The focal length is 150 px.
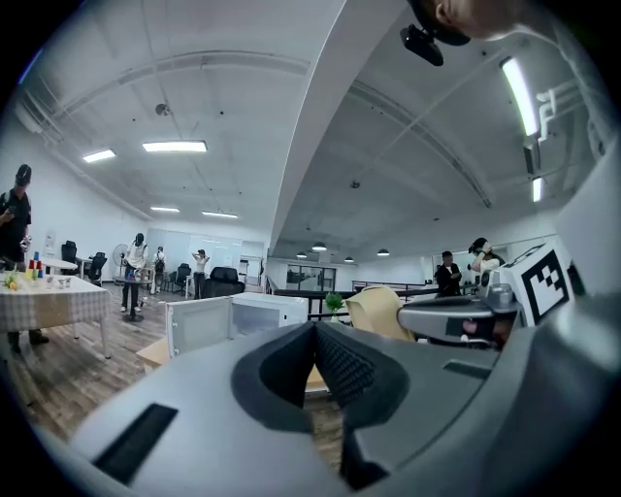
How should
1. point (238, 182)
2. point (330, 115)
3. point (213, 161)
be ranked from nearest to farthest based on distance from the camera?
point (330, 115) → point (213, 161) → point (238, 182)

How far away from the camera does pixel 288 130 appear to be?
2161 mm

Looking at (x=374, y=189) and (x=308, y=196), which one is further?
(x=308, y=196)

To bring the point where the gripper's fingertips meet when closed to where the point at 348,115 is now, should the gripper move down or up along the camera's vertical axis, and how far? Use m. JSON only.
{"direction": "up", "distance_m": 2.089}

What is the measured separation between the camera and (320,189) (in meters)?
3.706

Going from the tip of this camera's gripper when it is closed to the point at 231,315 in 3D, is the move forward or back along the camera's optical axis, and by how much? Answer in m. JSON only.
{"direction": "forward", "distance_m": 0.603}

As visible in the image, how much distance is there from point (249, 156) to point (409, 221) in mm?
5304

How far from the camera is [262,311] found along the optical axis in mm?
909

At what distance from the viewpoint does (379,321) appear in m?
0.159

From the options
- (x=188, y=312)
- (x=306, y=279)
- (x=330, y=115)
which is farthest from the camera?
(x=306, y=279)

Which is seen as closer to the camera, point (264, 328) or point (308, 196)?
point (264, 328)

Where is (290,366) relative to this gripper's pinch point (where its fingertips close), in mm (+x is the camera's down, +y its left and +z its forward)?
(15, 19, -38)

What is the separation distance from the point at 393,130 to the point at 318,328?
296.6cm

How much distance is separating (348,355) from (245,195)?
16.938 ft

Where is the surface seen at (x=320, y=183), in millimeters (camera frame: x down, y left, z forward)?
(-1632, -266, 3474)

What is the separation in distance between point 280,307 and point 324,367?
2.177ft

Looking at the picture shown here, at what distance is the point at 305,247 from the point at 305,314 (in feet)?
16.489

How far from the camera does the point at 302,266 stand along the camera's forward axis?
552.0 cm

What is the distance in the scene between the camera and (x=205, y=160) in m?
2.743

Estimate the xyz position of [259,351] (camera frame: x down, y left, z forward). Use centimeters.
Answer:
(5.0, 2.5, 6.1)

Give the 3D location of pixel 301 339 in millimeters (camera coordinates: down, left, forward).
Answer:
(61, 6, 89)

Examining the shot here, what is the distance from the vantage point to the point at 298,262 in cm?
551.5

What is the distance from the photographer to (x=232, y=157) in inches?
109.19

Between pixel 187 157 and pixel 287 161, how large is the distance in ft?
10.896

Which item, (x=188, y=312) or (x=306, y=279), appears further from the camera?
(x=306, y=279)

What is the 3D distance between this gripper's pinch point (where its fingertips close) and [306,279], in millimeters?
5459

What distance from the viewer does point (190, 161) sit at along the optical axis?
2.686 metres
